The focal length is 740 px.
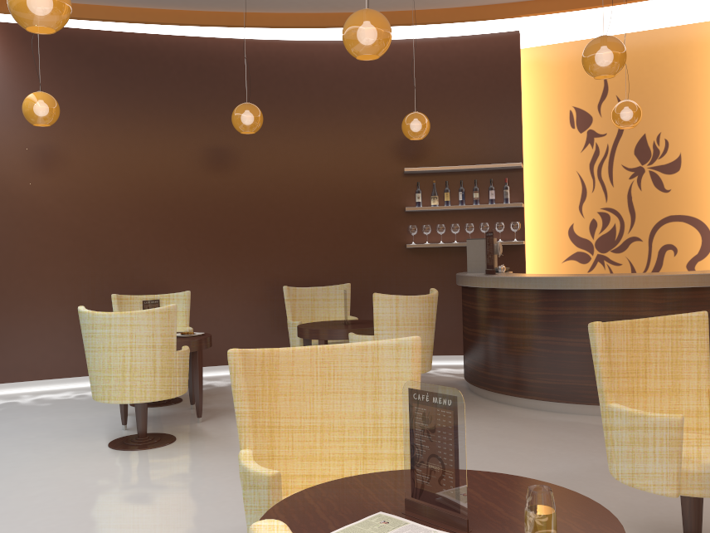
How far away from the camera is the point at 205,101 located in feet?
27.1

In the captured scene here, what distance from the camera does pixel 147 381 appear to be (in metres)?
5.05

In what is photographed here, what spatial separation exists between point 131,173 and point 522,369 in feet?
15.3

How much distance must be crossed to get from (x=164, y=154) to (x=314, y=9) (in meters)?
2.28

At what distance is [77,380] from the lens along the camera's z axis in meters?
7.93

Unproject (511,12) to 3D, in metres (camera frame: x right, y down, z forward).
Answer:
(1.70, -2.76, 8.01)

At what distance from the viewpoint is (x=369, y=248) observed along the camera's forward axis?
28.3 feet

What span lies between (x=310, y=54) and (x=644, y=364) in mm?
6149

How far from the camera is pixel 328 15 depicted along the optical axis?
8.17 meters

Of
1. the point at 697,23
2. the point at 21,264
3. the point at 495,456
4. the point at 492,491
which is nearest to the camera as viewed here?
the point at 492,491

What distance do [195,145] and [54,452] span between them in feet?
13.4

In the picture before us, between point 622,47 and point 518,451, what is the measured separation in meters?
2.80

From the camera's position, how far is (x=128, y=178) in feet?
26.3

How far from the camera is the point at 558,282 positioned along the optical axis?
5800 millimetres

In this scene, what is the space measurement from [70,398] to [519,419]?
170 inches

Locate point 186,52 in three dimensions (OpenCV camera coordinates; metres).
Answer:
(-1.88, -2.38, 8.19)

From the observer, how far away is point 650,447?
2889 mm

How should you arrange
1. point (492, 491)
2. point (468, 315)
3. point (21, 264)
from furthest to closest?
point (21, 264) > point (468, 315) > point (492, 491)

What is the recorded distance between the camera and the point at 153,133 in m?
8.09

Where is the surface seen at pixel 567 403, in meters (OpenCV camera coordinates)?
(1.69, 1.09, 5.84)

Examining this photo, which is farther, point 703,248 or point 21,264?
point 703,248

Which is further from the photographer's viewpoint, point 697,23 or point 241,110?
point 697,23

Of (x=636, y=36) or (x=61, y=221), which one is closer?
(x=61, y=221)
